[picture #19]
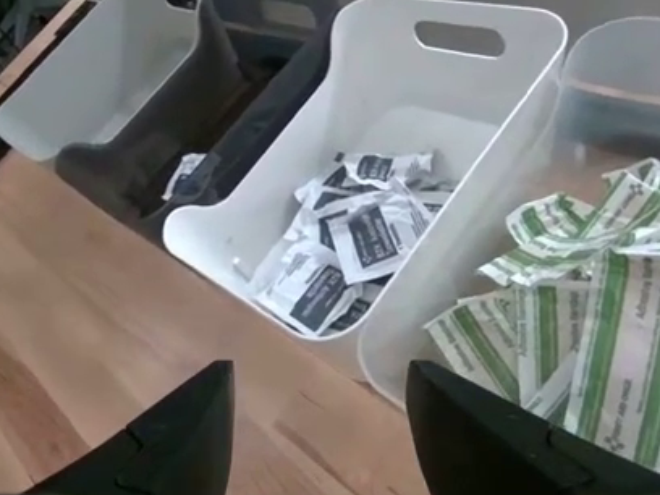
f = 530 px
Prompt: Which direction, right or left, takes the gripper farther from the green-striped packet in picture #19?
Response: Left.

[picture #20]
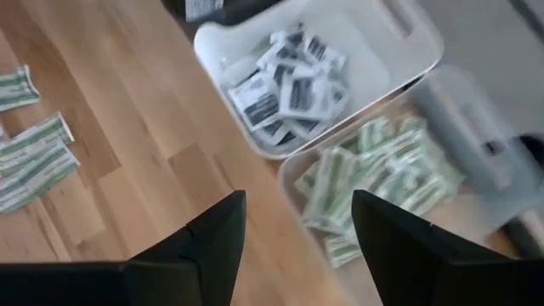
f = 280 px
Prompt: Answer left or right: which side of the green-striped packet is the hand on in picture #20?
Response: Right.

